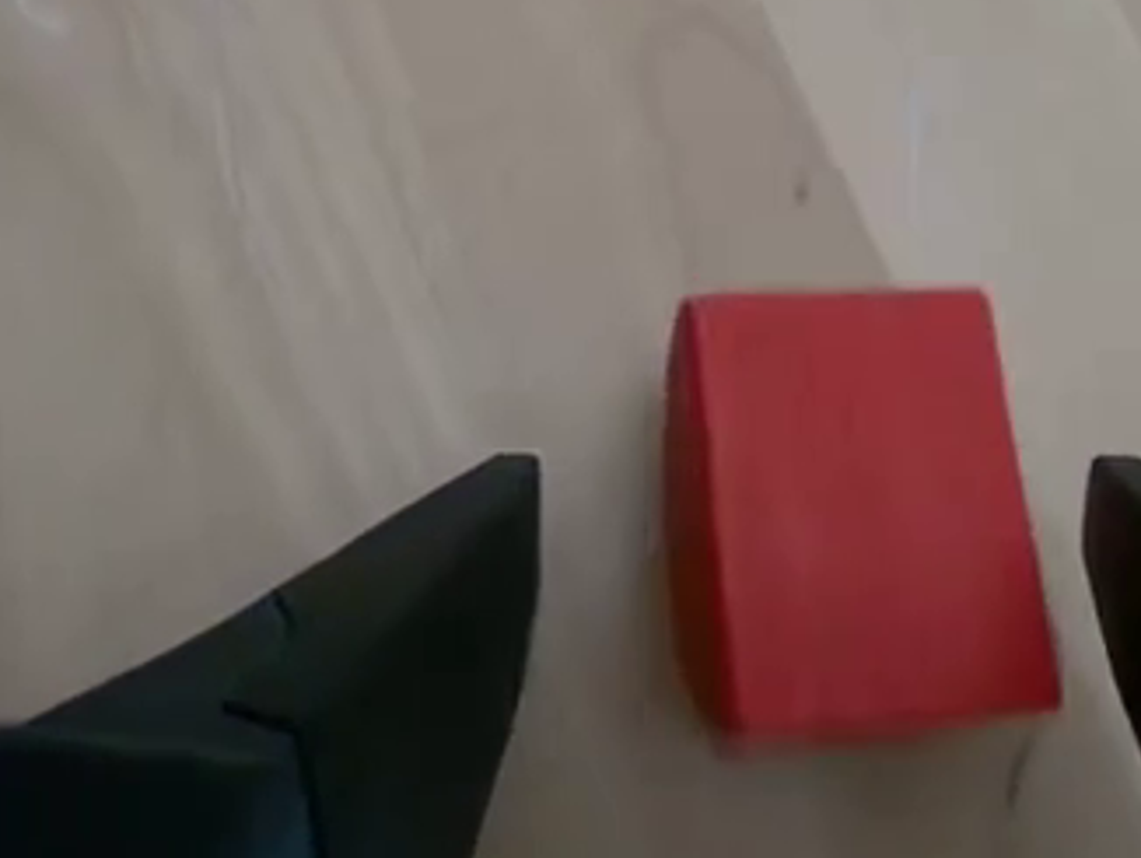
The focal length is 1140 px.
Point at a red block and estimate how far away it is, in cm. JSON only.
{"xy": [852, 541], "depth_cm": 9.4}
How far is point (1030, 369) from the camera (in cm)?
12.9
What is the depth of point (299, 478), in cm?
10.9
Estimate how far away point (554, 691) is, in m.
0.108
